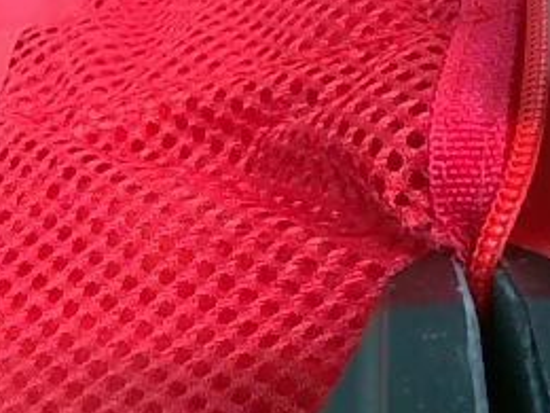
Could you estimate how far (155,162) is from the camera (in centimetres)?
13.7

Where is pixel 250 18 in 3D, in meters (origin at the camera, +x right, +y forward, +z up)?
(-0.004, 0.148, 0.033)

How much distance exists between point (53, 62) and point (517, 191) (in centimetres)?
10.7

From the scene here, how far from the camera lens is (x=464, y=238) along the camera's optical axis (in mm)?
90

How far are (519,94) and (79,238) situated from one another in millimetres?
71

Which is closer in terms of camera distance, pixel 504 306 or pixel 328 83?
pixel 504 306

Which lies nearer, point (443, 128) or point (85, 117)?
point (443, 128)

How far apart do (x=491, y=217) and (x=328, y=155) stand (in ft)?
0.11

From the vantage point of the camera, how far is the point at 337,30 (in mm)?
133

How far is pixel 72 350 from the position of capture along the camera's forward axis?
12.1cm

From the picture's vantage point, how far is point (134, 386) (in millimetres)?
114

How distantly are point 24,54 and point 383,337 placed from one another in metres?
0.13

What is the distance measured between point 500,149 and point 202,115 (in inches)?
2.28

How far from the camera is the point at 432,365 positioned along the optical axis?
0.07m

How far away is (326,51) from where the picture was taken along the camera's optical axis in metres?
0.13

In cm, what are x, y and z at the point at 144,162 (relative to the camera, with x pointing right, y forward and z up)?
(-2.0, 13.8, 0.7)

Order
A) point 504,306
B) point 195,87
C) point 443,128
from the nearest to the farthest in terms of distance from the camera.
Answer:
point 504,306, point 443,128, point 195,87

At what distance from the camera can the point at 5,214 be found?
14.4cm

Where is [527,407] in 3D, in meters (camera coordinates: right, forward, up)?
(0.020, 0.065, -0.016)

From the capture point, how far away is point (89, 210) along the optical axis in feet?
0.45

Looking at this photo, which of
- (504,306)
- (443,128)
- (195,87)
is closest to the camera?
(504,306)

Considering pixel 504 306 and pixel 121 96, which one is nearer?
pixel 504 306
